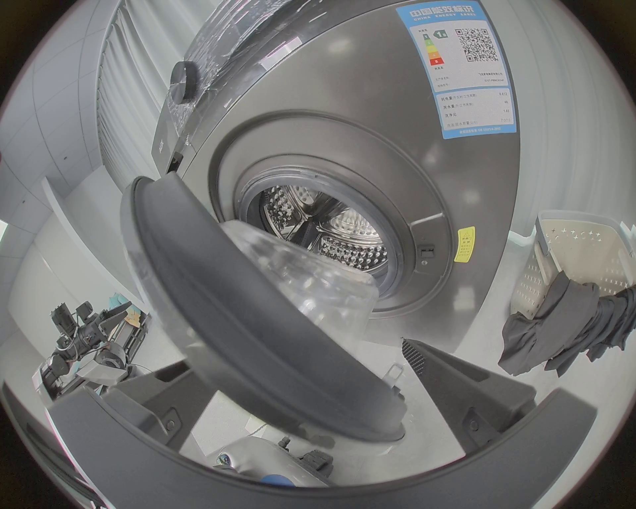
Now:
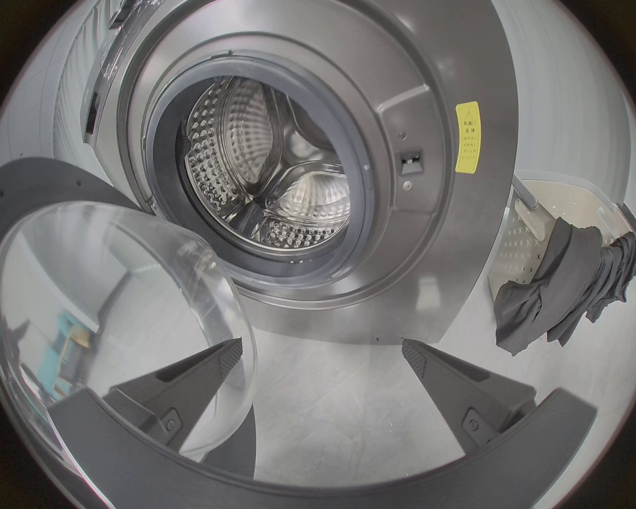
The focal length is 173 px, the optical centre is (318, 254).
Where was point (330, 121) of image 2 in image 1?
[380, 227]
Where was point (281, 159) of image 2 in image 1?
hidden
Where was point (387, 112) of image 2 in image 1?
[415, 226]
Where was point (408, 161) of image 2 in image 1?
[426, 251]
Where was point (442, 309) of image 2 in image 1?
[451, 329]
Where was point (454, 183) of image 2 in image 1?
[454, 265]
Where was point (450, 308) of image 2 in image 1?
[457, 329]
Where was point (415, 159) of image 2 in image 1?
[430, 250]
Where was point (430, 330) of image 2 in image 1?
[444, 342]
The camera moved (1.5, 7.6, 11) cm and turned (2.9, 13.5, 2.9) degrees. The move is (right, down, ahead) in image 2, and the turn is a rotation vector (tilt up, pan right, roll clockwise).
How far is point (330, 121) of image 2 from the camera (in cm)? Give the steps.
Same point in image 1: (380, 227)
Lens distortion: too large to triangulate
Depth by eye ~ 11.2 cm
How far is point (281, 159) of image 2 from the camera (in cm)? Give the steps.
Same point in image 1: hidden, so can't triangulate
Depth by eye ~ 41.4 cm
